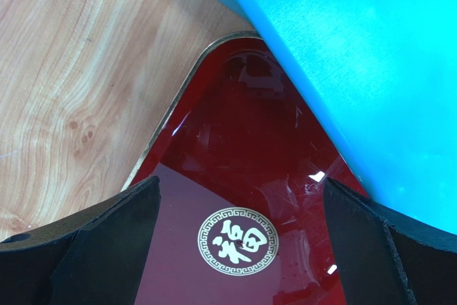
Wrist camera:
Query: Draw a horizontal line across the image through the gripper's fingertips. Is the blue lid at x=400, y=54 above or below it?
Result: Above.
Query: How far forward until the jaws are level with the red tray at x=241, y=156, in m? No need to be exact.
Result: About 0.03 m.
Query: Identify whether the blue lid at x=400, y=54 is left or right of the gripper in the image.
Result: Right.
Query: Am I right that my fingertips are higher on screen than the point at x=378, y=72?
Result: No.
